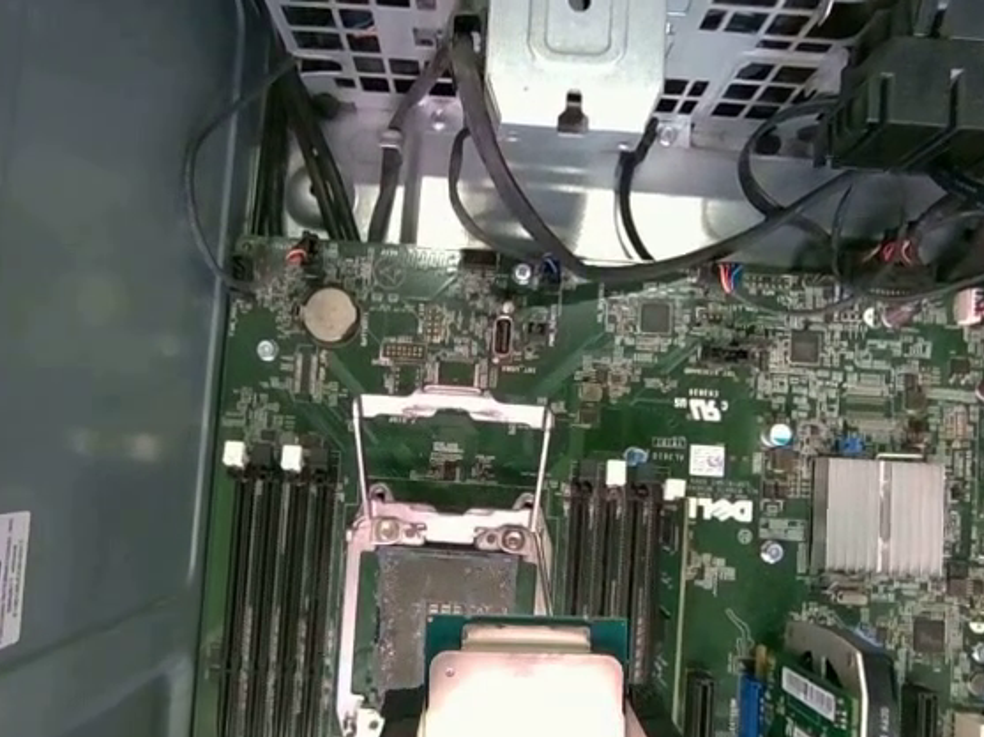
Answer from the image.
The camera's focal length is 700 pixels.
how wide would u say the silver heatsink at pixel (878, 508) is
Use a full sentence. The breadth of the silver heatsink at pixel (878, 508) is about 0.046 m.
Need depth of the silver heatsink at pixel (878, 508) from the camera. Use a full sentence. Seen from the camera, the silver heatsink at pixel (878, 508) lies at a depth of 0.251 m.
